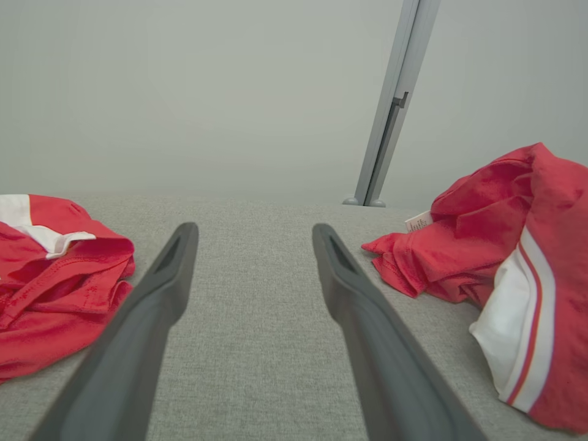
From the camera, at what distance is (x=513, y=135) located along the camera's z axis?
72.3 cm

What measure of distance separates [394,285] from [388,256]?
30mm

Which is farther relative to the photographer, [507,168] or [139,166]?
[139,166]

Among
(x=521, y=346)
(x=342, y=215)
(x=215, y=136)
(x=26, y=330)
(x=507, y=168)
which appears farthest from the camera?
(x=215, y=136)

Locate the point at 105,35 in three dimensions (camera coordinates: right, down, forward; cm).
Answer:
(-37.7, -37.2, 54.8)

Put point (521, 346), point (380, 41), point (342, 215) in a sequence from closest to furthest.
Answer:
1. point (521, 346)
2. point (342, 215)
3. point (380, 41)

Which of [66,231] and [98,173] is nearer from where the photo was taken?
[66,231]

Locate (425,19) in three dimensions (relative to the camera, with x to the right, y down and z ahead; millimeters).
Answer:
(256, -391, 589)

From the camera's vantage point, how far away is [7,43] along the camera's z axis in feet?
1.741

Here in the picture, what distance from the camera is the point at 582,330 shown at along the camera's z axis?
199 millimetres

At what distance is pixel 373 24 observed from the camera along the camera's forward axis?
0.587 metres

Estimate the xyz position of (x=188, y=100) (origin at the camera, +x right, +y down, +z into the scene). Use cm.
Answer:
(-23.1, -26.3, 62.7)

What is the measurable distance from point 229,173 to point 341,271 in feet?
2.218

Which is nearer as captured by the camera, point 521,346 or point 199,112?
point 521,346

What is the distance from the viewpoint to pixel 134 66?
58.2cm

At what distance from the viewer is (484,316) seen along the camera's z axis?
0.232 metres

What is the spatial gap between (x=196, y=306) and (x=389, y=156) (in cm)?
61.5

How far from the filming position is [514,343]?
0.213 meters

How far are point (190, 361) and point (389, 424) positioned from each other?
18.7 centimetres

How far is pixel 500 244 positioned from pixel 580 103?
677 millimetres

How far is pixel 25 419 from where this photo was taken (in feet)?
0.528

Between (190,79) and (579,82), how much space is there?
840 millimetres

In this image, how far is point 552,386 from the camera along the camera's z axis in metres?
0.200
